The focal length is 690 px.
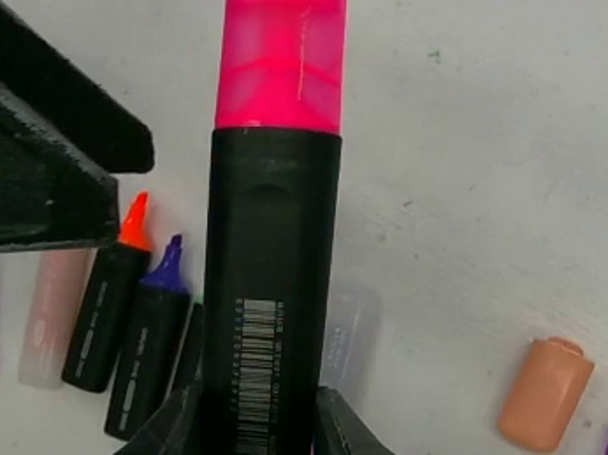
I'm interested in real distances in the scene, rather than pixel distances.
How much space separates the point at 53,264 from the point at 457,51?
217mm

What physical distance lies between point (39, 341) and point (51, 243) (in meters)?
0.232

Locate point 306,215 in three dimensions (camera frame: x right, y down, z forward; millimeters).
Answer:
(0, -2, 140)

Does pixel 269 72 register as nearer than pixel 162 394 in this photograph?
Yes

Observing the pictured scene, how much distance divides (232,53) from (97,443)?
0.240 meters

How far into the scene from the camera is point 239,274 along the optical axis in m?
0.139

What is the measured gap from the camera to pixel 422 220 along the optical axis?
0.307 m

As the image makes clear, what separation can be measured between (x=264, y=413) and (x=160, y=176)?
23.0cm

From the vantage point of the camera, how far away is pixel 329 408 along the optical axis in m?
0.124

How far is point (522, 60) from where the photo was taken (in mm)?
313

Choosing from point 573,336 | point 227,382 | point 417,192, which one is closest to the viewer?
point 227,382

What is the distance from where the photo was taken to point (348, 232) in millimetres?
314

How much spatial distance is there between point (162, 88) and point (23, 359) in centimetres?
15.4

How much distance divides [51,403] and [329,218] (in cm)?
24.7

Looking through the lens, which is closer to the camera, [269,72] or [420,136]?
[269,72]

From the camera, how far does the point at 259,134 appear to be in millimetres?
140

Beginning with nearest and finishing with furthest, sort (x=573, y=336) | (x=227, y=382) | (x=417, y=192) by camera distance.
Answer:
1. (x=227, y=382)
2. (x=573, y=336)
3. (x=417, y=192)

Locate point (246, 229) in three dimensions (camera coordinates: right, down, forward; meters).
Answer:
(-0.012, 0.001, 0.140)

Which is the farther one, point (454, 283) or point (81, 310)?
point (81, 310)

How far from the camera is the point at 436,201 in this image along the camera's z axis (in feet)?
1.007

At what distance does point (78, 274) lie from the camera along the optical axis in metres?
0.340

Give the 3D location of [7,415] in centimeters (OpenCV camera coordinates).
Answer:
(-15.2, 9.6, 33.8)

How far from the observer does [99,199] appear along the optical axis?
0.121 metres
